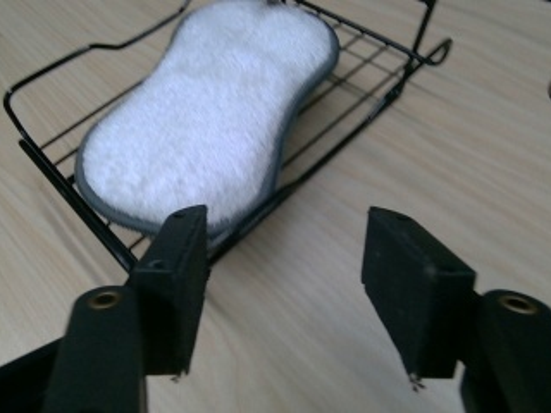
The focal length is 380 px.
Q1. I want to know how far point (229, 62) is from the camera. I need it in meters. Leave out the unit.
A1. 0.188

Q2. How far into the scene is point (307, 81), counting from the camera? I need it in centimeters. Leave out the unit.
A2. 18.9

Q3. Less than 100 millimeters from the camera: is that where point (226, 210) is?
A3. No.

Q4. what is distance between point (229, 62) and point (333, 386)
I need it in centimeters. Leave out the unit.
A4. 15.9

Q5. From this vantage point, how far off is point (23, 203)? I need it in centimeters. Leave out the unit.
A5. 21.3

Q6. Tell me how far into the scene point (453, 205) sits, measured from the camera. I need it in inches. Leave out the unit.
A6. 8.1

